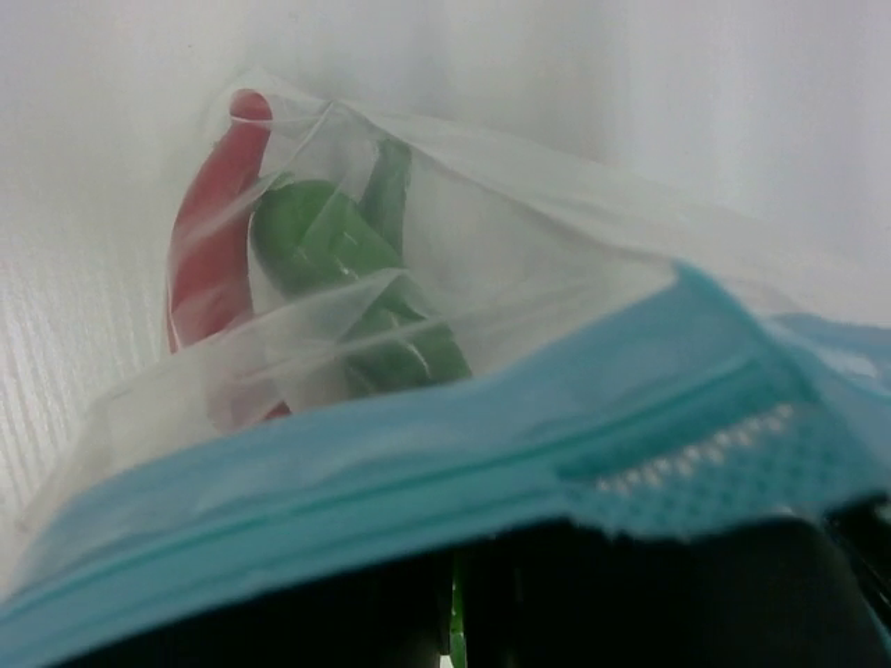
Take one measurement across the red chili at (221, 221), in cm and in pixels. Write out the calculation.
Physical span ≈ 2.3 cm
Edges: (177, 217), (247, 224)
Span in pixels = √((247 − 177)² + (224 − 217)²) = 70 px
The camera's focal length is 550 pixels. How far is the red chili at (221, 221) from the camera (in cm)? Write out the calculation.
Distance = focal length × physical span / span in pixels = 550 × 2.3 / 70 = 18.1 cm
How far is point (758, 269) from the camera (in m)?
0.234
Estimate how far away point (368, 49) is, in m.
0.182
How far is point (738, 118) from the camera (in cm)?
22.2
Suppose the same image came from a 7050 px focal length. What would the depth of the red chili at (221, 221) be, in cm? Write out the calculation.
Distance = focal length × physical span / span in pixels = 7050 × 2.3 / 70 = 231.6 cm
